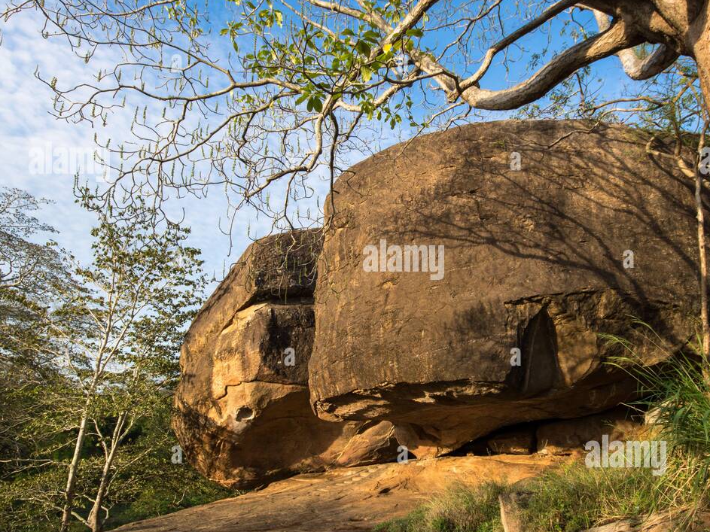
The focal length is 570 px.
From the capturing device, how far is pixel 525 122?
366 inches

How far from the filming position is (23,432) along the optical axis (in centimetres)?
1390

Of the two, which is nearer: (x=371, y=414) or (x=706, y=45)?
(x=706, y=45)

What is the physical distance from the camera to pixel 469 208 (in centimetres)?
862

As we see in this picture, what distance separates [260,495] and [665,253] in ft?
29.1

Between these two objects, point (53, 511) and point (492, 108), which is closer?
point (492, 108)

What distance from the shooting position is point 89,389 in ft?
45.0

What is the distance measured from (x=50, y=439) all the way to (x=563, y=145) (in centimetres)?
1625

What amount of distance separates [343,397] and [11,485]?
938 centimetres

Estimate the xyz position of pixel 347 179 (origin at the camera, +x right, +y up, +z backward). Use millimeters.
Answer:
(-110, 1460, -9783)

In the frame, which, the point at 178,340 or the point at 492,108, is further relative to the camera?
the point at 178,340

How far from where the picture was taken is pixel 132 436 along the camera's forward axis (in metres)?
25.2

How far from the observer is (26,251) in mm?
20116

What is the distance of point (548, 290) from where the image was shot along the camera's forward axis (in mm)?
7764

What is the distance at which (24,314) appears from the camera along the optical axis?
17305 millimetres

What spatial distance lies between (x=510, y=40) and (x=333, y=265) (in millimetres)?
5071

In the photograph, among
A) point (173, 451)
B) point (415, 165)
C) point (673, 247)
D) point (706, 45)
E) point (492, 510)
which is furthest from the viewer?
point (173, 451)

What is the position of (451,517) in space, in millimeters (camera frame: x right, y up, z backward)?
(1022, -2670, -5843)

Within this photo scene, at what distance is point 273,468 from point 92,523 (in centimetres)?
455

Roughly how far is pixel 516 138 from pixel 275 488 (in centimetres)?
876

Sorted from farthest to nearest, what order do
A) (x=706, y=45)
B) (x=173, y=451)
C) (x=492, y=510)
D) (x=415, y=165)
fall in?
(x=173, y=451)
(x=415, y=165)
(x=492, y=510)
(x=706, y=45)

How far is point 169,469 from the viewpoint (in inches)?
585

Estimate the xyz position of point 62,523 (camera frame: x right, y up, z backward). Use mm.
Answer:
(-6629, -5887, -13298)
